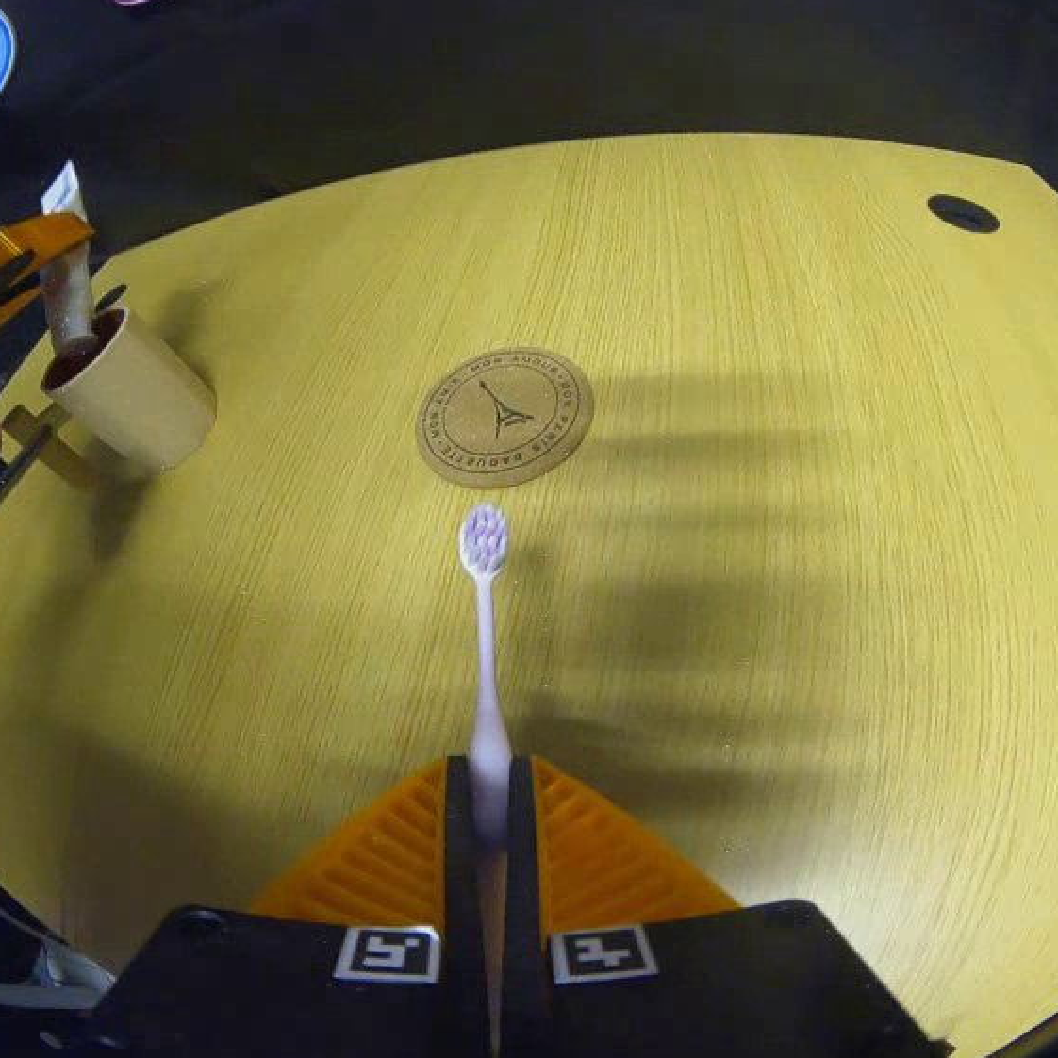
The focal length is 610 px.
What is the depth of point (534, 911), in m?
0.079
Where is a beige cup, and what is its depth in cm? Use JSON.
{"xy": [131, 389], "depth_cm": 33.0}
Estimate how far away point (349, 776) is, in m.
0.234
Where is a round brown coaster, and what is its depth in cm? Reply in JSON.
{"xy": [508, 408], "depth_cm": 31.1}
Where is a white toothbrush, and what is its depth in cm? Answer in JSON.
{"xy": [483, 530], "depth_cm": 18.6}
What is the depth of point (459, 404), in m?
0.324
